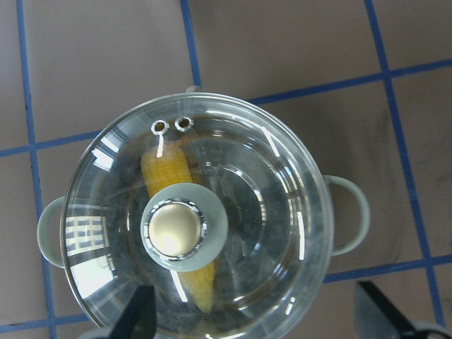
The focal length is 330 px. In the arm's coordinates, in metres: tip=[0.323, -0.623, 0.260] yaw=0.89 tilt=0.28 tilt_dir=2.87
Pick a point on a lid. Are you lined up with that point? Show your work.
Lid: pixel (198, 199)
Where the gripper would land: (260, 253)
Error right in the picture ≈ -0.043 m
Error up in the picture ≈ 0.050 m
Picture right, in the arm's axes = (cos(yaw), sin(yaw)) = (cos(0.89), sin(0.89)) = (0.629, 0.777)
Picture up, in the arm's axes = (-sin(yaw), cos(yaw)) = (-0.777, 0.629)
Move = error right * picture right + error up * picture up = -0.043 * (0.629, 0.777) + 0.050 * (-0.777, 0.629) = (-0.066, -0.002) m
New position = tip + move = (0.323, -0.623) + (-0.066, -0.002) = (0.257, -0.625) m
Distance to move = sqrt((-0.066)^2 + (-0.002)^2) = 0.066 m
Lined up (within 0.02 m)? 0.066 >= 0.02, so no
